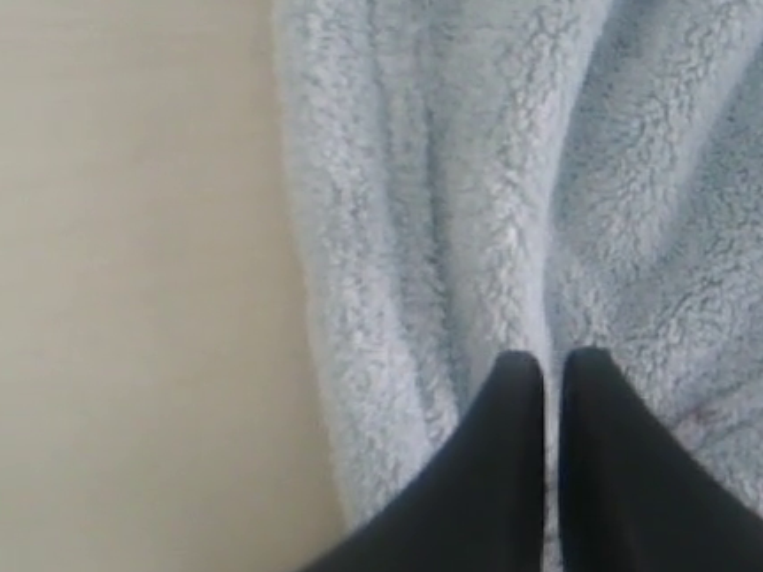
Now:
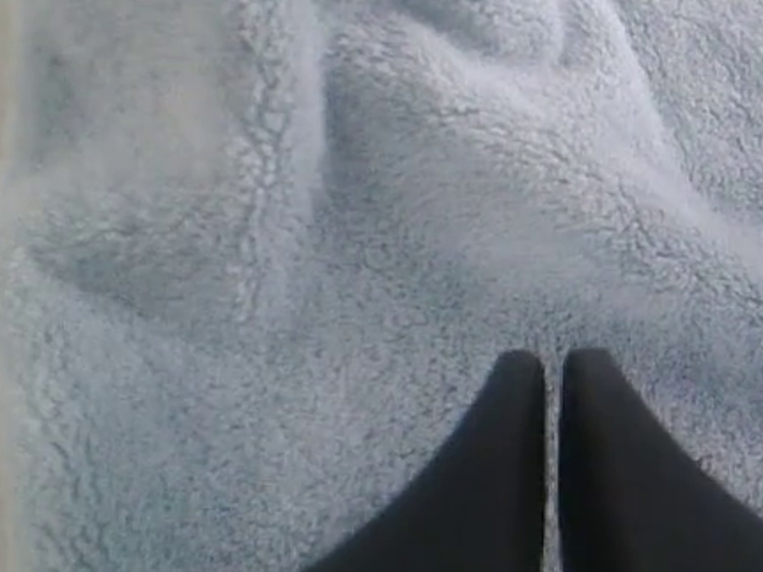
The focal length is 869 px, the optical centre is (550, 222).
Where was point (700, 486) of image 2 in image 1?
on the gripper
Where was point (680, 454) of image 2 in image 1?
on the gripper
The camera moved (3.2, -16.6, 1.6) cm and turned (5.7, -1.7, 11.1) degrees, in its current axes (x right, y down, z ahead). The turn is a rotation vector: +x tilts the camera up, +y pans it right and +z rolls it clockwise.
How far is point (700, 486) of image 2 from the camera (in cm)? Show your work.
Same point in image 1: it moves with the camera, so can't triangulate
Depth by eye ≈ 8.1 cm
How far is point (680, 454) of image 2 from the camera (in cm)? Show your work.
Same point in image 1: it moves with the camera, so can't triangulate
Depth by eye ≈ 8.8 cm
